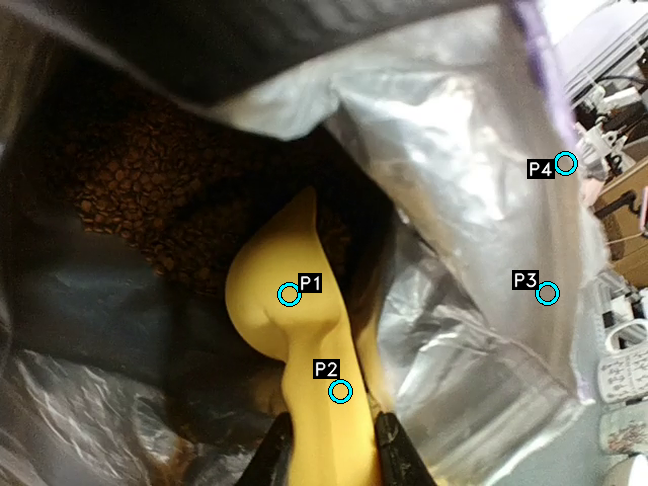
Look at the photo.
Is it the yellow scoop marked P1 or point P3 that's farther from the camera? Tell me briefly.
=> Farther: the yellow scoop marked P1
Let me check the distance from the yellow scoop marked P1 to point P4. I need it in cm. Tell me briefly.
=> 8.8cm
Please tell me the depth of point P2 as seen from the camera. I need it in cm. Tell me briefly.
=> Somewhere near 8.3cm.
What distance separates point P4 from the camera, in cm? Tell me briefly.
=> 4.2cm, roughly.
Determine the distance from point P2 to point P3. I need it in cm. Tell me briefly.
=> Around 5.5cm.
